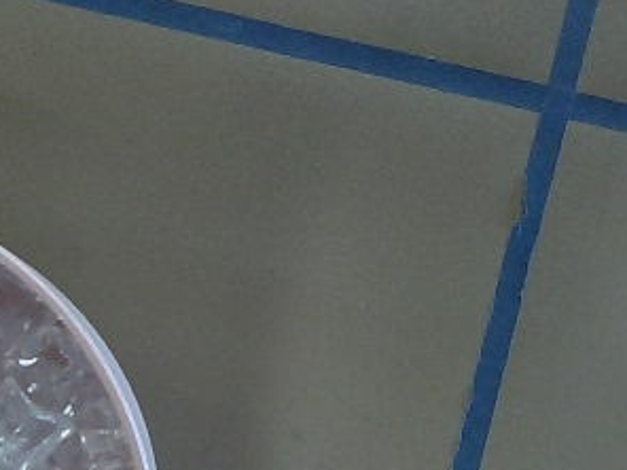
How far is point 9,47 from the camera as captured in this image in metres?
0.364

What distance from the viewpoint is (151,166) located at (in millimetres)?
361

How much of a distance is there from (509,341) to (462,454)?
0.044 metres

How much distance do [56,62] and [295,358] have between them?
5.48 inches

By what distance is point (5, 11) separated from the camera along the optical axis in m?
0.365

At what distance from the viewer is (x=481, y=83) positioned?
0.354 meters

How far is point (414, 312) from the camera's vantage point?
354mm

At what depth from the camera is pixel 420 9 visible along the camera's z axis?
0.356m

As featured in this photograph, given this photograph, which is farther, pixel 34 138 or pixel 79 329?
pixel 34 138

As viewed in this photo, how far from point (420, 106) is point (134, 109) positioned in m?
0.104

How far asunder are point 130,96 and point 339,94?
7.6 cm

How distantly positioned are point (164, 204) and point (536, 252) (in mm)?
136

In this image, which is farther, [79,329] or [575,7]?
[575,7]

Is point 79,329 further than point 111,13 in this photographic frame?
No

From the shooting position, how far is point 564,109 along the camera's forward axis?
0.352 metres

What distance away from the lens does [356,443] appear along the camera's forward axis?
0.354 m

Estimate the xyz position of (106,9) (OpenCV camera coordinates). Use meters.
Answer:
(-0.075, -0.082, 0.363)

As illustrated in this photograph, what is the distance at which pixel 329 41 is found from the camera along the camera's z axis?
357mm

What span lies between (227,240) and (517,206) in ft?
0.347

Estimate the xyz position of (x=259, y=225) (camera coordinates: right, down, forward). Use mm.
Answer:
(-20, -3, 358)

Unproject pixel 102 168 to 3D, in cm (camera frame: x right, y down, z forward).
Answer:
(-7.7, -2.4, 36.2)
